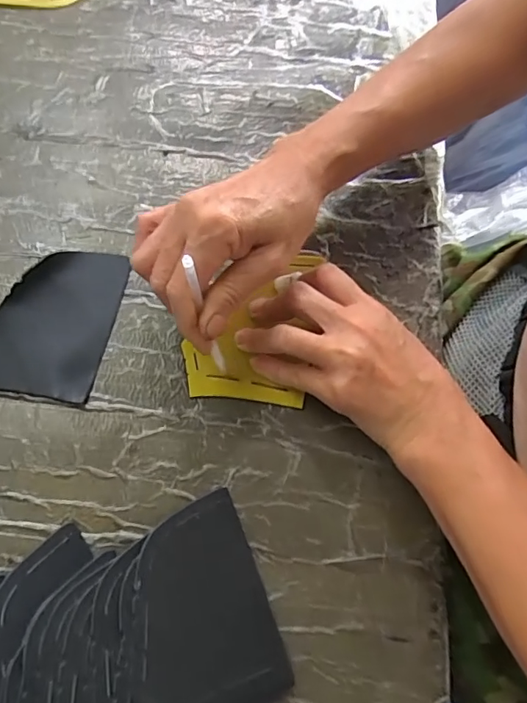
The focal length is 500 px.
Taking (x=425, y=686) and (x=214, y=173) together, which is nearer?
(x=425, y=686)

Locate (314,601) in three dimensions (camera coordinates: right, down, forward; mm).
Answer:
(28, 149, 314)

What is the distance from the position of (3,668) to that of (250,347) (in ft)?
0.74

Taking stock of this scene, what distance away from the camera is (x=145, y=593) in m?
0.29

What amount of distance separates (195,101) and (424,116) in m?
0.18

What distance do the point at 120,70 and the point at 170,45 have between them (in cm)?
4.8

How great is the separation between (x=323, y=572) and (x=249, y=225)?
0.21m

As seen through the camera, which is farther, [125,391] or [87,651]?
[125,391]

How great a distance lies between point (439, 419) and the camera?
0.29m

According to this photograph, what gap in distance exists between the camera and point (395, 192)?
385 mm

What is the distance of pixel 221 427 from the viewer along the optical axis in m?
0.33

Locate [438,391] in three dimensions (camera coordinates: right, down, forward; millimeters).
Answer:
(96, 21, 298)

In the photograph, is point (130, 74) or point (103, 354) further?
point (130, 74)

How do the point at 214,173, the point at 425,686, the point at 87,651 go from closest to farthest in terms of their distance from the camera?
the point at 87,651
the point at 425,686
the point at 214,173

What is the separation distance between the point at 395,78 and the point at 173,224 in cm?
16.7

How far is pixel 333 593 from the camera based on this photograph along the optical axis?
316 mm

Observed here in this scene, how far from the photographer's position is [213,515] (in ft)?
1.03

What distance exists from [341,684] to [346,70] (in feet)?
1.41

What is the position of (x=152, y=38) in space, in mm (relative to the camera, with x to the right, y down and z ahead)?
(-94, -261, 398)

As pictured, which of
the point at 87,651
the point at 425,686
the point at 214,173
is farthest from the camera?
the point at 214,173

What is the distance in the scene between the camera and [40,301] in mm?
336

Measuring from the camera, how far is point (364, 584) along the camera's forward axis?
31.9 cm

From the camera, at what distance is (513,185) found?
2.106 ft
